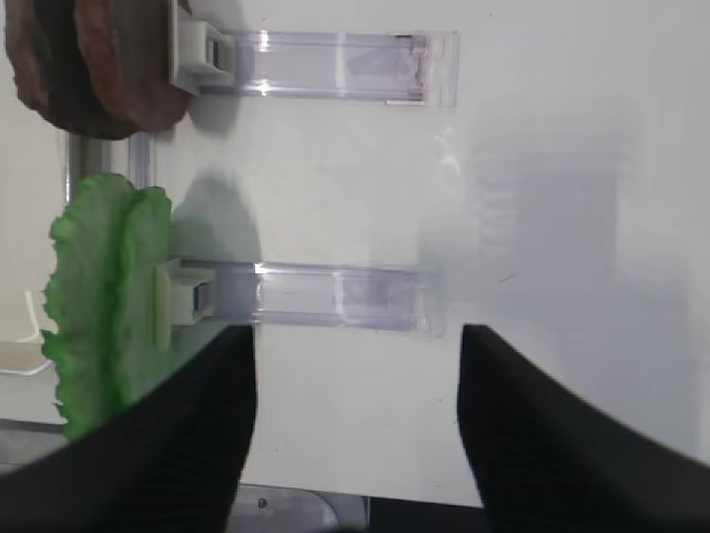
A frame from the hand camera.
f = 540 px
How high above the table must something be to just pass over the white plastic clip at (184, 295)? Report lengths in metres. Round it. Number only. 0.05
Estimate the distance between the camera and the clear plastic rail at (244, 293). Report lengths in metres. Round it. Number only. 0.31
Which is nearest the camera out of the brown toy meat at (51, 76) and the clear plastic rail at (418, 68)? brown toy meat
